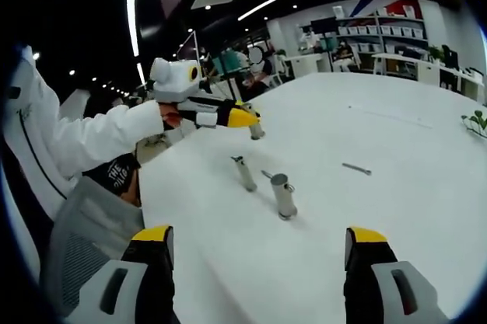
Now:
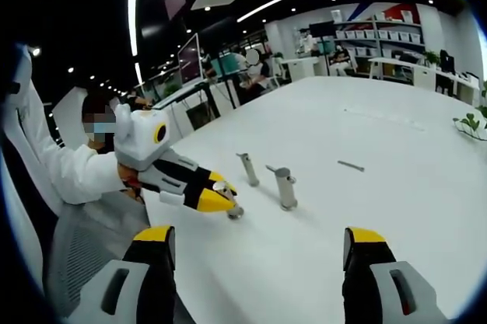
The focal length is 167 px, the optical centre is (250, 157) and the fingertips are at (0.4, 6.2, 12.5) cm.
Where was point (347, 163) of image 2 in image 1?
[352, 165]
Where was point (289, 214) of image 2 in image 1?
[287, 223]
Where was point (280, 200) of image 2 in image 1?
[278, 208]
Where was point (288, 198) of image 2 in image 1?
[286, 207]
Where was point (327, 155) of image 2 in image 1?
[331, 156]
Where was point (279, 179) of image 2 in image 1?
[276, 187]
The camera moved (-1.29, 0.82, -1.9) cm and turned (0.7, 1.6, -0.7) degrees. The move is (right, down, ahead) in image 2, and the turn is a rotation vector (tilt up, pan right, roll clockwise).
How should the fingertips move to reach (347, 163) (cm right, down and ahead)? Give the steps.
In image 1: (352, 165)
Lens distortion: too large to triangulate
Estimated depth ≈ 26.1 cm
Right of the camera ≈ 17.1 cm
Down from the camera ≈ 1.1 cm
From the fingertips = (right, down, depth) − fingertips = (17.1, 1.1, 26.1) − (0.4, 6.2, 12.5) = (16.7, -5.1, 13.6) cm
Would closing now pinch that exact spot? no
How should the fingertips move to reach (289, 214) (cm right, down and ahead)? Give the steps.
In image 1: (287, 223)
Lens distortion: too large to triangulate
Estimated depth ≈ 21.8 cm
Right of the camera ≈ 5.3 cm
Down from the camera ≈ 7.9 cm
From the fingertips = (right, down, depth) − fingertips = (5.3, 7.9, 21.8) − (0.4, 6.2, 12.5) = (4.9, 1.7, 9.3) cm
Would closing now pinch that exact spot? no
